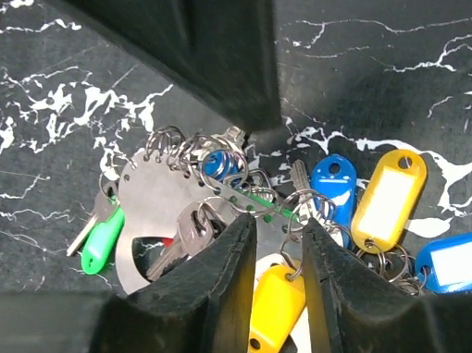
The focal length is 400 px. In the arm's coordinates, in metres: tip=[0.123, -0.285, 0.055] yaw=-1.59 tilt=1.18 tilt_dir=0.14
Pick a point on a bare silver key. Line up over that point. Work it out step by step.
Bare silver key: pixel (185, 236)
Where the gripper would land: (312, 236)
Offset right in the picture: about -0.061 m
Offset up in the picture: about 0.001 m
Picture right, in the arm's axes = (cos(yaw), sin(yaw)) = (cos(-1.59), sin(-1.59)) = (-0.019, -1.000)
Picture up, in the arm's axes = (-sin(yaw), cos(yaw)) = (1.000, -0.019)
Move = offset right * picture right + offset up * picture up = -0.061 * (-0.019, -1.000) + 0.001 * (1.000, -0.019) = (0.002, 0.061) m
New position = tip + move = (0.123, -0.285) + (0.002, 0.061) = (0.125, -0.224) m
Length of the move = sqrt(0.002^2 + 0.061^2) = 0.061 m
Already lined up (within 0.02 m)? 0.061 >= 0.02, so no
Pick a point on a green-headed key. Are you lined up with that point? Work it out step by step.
Green-headed key: pixel (101, 237)
Where the gripper would land: (312, 236)
Offset right in the picture: about -0.125 m
Offset up in the picture: about 0.004 m
Picture right, in the arm's axes = (cos(yaw), sin(yaw)) = (cos(-1.59), sin(-1.59)) = (-0.019, -1.000)
Picture up, in the arm's axes = (-sin(yaw), cos(yaw)) = (1.000, -0.019)
Move = offset right * picture right + offset up * picture up = -0.125 * (-0.019, -1.000) + 0.004 * (1.000, -0.019) = (0.006, 0.125) m
New position = tip + move = (0.123, -0.285) + (0.006, 0.125) = (0.129, -0.160) m
Length of the move = sqrt(0.006^2 + 0.125^2) = 0.125 m
Lined up (within 0.02 m)? 0.125 >= 0.02, so no
